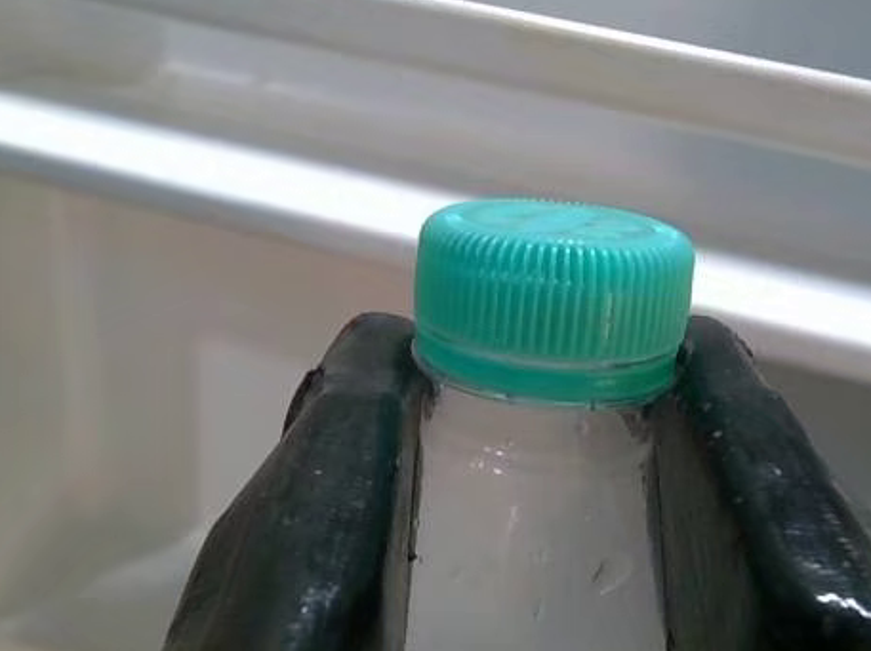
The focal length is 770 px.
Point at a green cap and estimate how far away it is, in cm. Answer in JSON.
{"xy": [553, 303], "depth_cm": 7.4}
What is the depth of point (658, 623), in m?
0.09
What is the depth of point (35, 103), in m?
0.20
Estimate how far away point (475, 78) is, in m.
0.15
